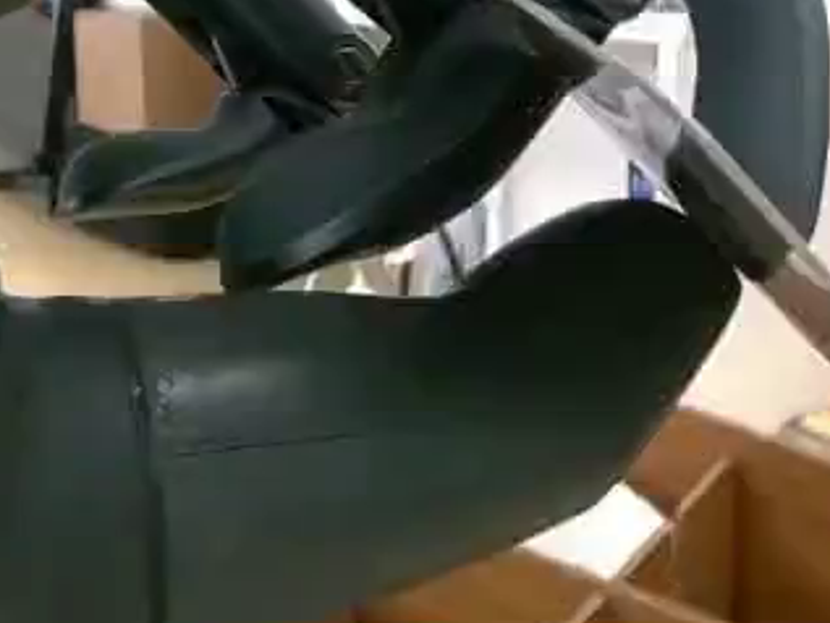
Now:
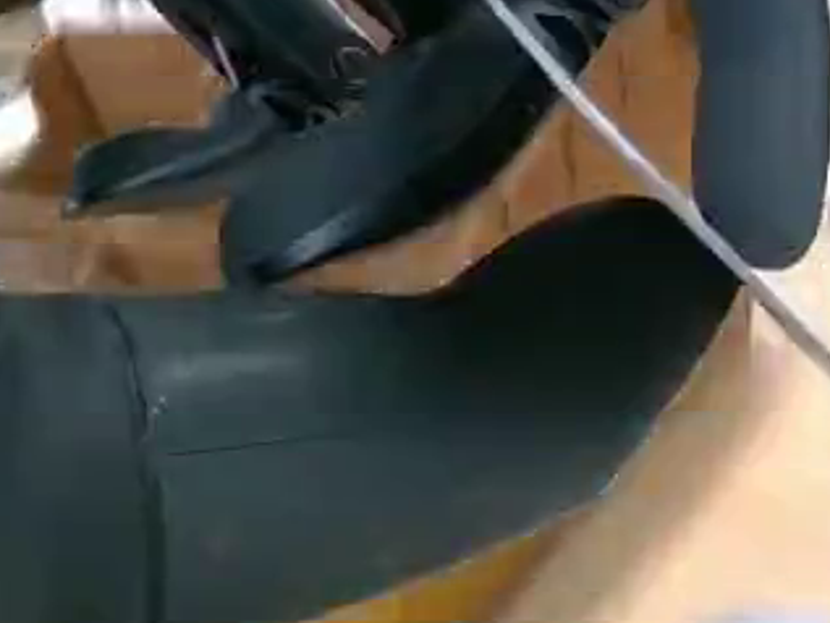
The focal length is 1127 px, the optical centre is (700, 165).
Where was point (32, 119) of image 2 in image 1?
hidden
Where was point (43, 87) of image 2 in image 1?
hidden
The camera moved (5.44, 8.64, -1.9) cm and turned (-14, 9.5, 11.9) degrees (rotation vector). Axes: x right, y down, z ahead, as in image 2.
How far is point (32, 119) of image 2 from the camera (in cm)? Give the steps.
In image 1: hidden, so can't triangulate
Depth by eye ≈ 34.8 cm
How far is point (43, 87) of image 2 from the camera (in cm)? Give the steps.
In image 1: hidden, so can't triangulate
Depth by eye ≈ 34.7 cm
